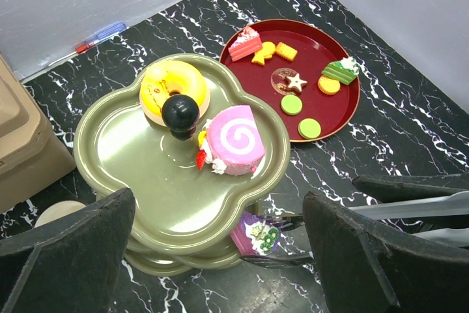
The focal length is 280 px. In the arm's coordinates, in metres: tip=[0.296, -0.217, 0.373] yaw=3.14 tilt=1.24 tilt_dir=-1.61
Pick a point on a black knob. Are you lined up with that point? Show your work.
Black knob: pixel (180, 107)
Where the gripper would land if it went straight down: (205, 222)
Gap right in the image ≈ -0.024 m
Gap up in the image ≈ 0.073 m
Image right, in the arm's axes = (cos(yaw), sin(yaw)) = (cos(3.14), sin(3.14)) = (-1.000, 0.002)
Image up, in the arm's axes = (-sin(yaw), cos(yaw)) = (-0.002, -1.000)
Move = gap right × image right + gap up × image up = -0.024 × (-1.000, 0.002) + 0.073 × (-0.002, -1.000) = (0.024, -0.073) m
Goal = tip + move = (0.296, -0.217) + (0.024, -0.073) = (0.320, -0.290) m
Length of the move = √(0.024² + (-0.073)²) = 0.077 m
Lined up (within 0.02 m)? 0.077 ≥ 0.02, so no
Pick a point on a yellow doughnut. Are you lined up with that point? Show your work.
Yellow doughnut: pixel (172, 77)
Where the gripper would land if it went straight down: (205, 222)
Gap right in the image ≈ -0.035 m
Gap up in the image ≈ 0.132 m
Image right, in the arm's axes = (cos(yaw), sin(yaw)) = (cos(3.14), sin(3.14)) = (-1.000, 0.002)
Image up, in the arm's axes = (-sin(yaw), cos(yaw)) = (-0.002, -1.000)
Move = gap right × image right + gap up × image up = -0.035 × (-1.000, 0.002) + 0.132 × (-0.002, -1.000) = (0.035, -0.132) m
Goal = tip + move = (0.296, -0.217) + (0.035, -0.132) = (0.331, -0.349) m
Length of the move = √(0.035² + (-0.132)²) = 0.137 m
Lined up (within 0.02 m)? 0.137 ≥ 0.02, so no
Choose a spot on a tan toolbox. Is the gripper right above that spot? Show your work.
Tan toolbox: pixel (11, 158)
Where the gripper would land if it went straight down: (205, 222)
Gap right in the image ≈ -0.225 m
Gap up in the image ≈ 0.081 m
Image right, in the arm's axes = (cos(yaw), sin(yaw)) = (cos(3.14), sin(3.14)) = (-1.000, 0.002)
Image up, in the arm's axes = (-sin(yaw), cos(yaw)) = (-0.002, -1.000)
Move = gap right × image right + gap up × image up = -0.225 × (-1.000, 0.002) + 0.081 × (-0.002, -1.000) = (0.225, -0.081) m
Goal = tip + move = (0.296, -0.217) + (0.225, -0.081) = (0.521, -0.298) m
Length of the move = √(0.225² + (-0.081)²) = 0.239 m
Lined up (within 0.02 m)? 0.239 ≥ 0.02, so no
